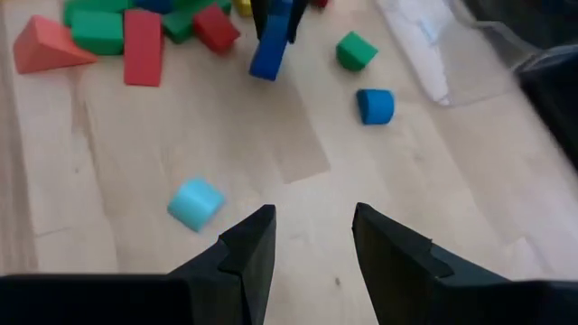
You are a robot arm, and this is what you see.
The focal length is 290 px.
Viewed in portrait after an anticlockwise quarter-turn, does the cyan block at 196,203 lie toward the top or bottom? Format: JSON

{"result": "bottom"}

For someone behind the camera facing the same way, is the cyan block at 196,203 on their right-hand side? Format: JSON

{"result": "no"}

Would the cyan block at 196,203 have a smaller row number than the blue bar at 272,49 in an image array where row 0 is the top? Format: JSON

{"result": "no"}

